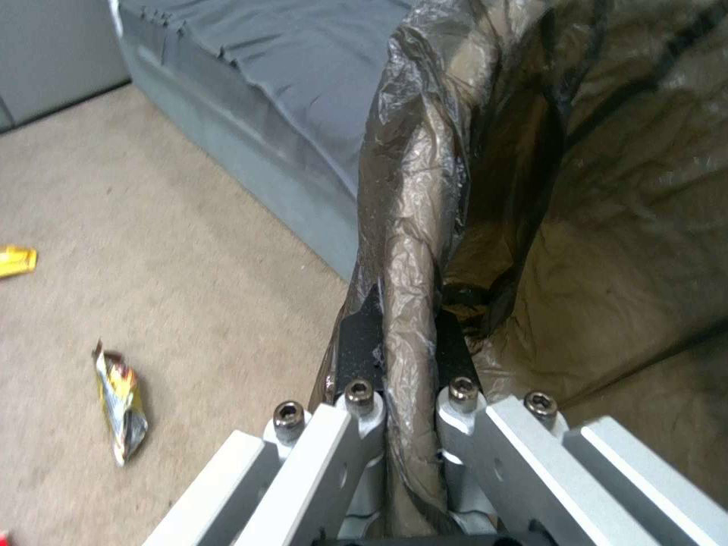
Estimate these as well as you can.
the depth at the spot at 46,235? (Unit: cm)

I'd say 92.9 cm.

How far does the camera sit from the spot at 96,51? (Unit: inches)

47.0 in or so.

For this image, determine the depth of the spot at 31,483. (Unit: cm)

The camera is 58.1 cm from the spot at 31,483.

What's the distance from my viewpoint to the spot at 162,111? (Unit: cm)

124.5 cm or so.

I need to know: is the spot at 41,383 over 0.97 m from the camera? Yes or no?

no

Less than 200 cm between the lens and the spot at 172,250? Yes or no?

yes

